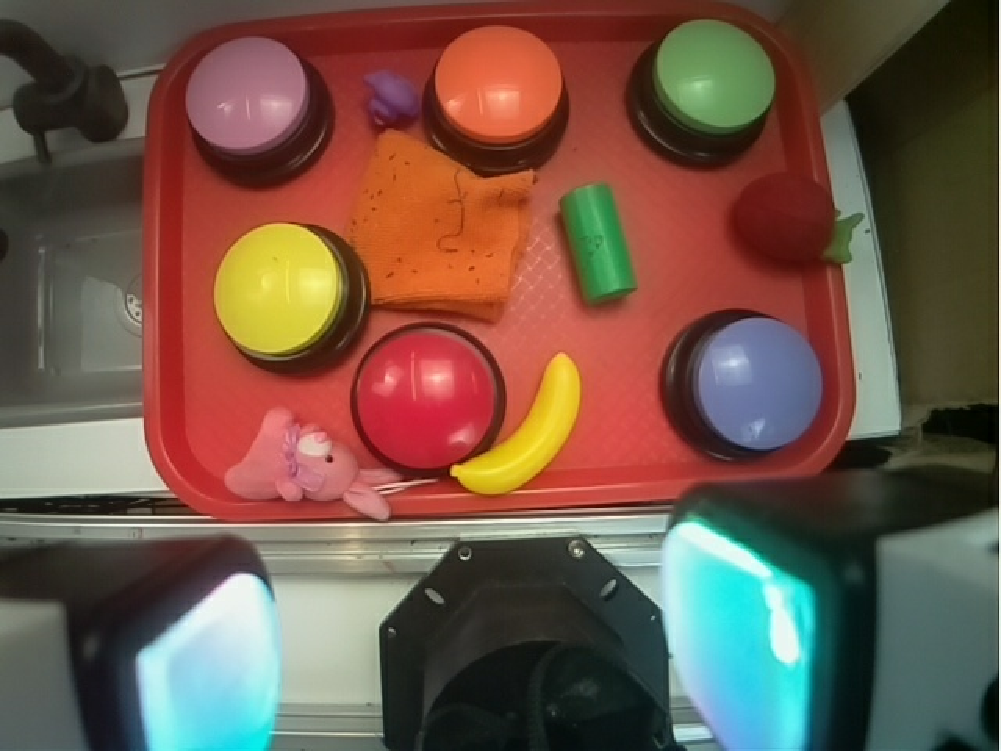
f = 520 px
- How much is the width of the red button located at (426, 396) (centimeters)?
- Best guess: 8.3 centimeters.
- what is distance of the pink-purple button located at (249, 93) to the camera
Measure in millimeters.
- The depth is 282 millimeters.
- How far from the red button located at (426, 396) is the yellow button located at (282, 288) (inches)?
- Estimated: 3.7 inches.
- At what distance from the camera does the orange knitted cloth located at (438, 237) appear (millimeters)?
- It's about 290 millimeters away.
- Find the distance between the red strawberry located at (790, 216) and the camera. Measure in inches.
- 10.9 inches or so.
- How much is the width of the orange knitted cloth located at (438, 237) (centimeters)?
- Close to 10.1 centimeters.
